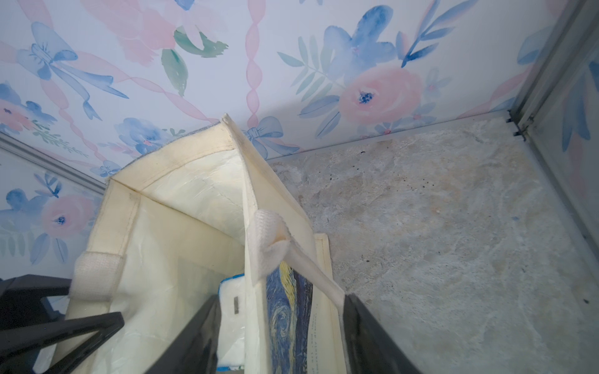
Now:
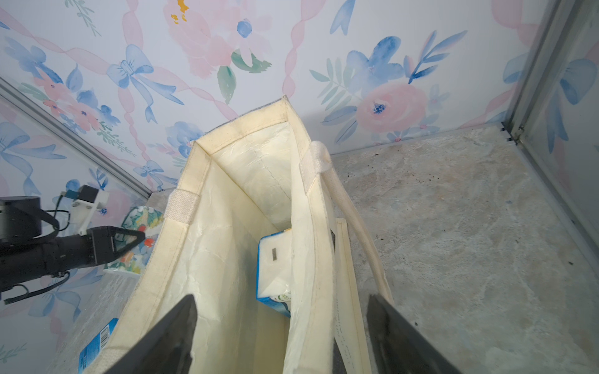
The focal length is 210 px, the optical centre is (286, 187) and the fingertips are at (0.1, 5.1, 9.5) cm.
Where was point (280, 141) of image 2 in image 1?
[232, 168]
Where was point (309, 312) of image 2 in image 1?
out of view
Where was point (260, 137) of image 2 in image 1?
[205, 165]
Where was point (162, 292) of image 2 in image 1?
out of view
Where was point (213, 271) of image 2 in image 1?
[146, 361]
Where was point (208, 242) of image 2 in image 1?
[139, 319]
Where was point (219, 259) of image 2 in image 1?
[156, 339]
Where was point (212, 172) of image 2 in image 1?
[143, 216]
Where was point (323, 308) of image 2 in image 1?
out of view
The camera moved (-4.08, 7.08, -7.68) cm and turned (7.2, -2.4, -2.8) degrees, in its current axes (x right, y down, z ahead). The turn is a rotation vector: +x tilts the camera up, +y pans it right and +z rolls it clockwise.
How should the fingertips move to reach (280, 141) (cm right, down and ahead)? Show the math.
Match in image 1: (232, 168)
Lens distortion: small
With the camera's turn undone = (232, 168) rotated by (-7.2, 2.4, 2.8) degrees = (242, 192)
Disparity in y = 192 - 141 = 51 px
Pixels from centre = 192 - 187 = 5 px
Depth = (focal length * move down - pixels from centre * move ahead) / disparity = (210 * 7.08 - 5 * (-7.68)) / 51 = (1486.8 - (-38.4)) / 51 = 1525.2 / 51 = 29.9 cm
Right of the camera ~ -0.9 cm
Down from the camera ~ -6.2 cm
From the fingertips = (right, down, depth) - fingertips = (-0.9, -6.2, 29.9) - (0.1, 5.1, 9.5) = (-1.0, -11.3, 20.4) cm
Is that point where the fingertips would close? no
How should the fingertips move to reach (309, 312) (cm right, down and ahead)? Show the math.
Match in image 1: out of view, so can't triangulate
Estimated depth ~ 13.8 cm
Right of the camera ~ 1.5 cm
Down from the camera ~ 7.7 cm
From the fingertips = (right, down, depth) - fingertips = (1.5, 7.7, 13.8) - (0.1, 5.1, 9.5) = (1.4, 2.6, 4.3) cm
Is that point where the fingertips would close? no
